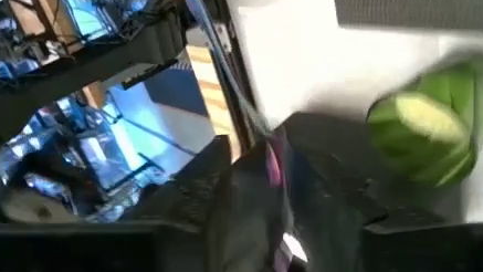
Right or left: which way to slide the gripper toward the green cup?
Right

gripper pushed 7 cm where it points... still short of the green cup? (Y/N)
Y

